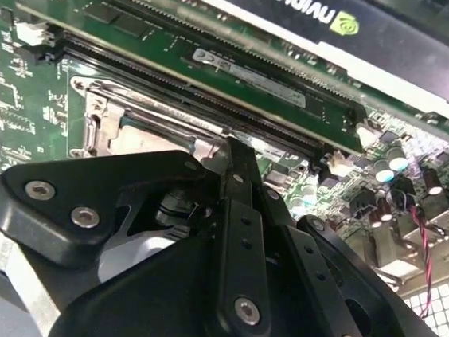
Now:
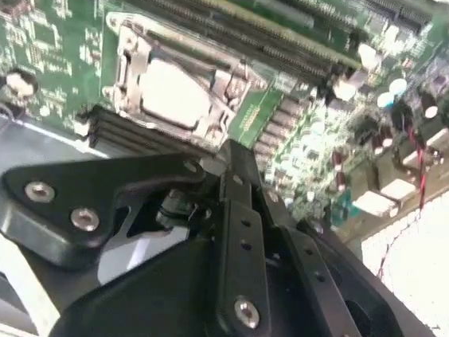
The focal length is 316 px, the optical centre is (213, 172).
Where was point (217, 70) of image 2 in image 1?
[197, 139]
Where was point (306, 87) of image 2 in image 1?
[296, 157]
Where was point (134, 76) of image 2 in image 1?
[104, 140]
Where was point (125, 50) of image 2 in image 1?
[93, 115]
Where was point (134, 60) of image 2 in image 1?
[104, 125]
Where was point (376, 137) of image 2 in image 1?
[373, 212]
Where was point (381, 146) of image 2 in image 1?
[379, 221]
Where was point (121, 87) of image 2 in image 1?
[90, 150]
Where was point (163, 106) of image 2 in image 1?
hidden
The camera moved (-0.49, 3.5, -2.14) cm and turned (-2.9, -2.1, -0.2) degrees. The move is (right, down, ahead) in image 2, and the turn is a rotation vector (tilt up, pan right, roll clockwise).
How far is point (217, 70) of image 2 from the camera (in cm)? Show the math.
Same point in image 1: (197, 139)
Lens distortion: small
Corrected for the turn = (197, 139) rotated by (2.9, 2.1, 0.2) degrees = (209, 123)
Shift in y = 123 - 70 = 53 px
Pixels from centre = 123 - 172 = -49 px
Depth = (focal length * move down - pixels from centre * move ahead) / shift = (316 * 3.5 - (-49) * (-2.14)) / 53 = (1106 - 104.86) / 53 = 1001.14 / 53 = 18.9 cm
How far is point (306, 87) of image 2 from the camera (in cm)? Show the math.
Same point in image 1: (296, 157)
Lens distortion: small
Corrected for the turn = (296, 157) rotated by (2.9, 2.1, 0.2) degrees = (309, 141)
Shift in y = 141 - 87 = 54 px
Pixels from centre = 141 - 172 = -31 px
Depth = (focal length * move down - pixels from centre * move ahead) / shift = (316 * 3.5 - (-31) * (-2.14)) / 54 = (1106 - 66.34) / 54 = 1039.66 / 54 = 19.3 cm
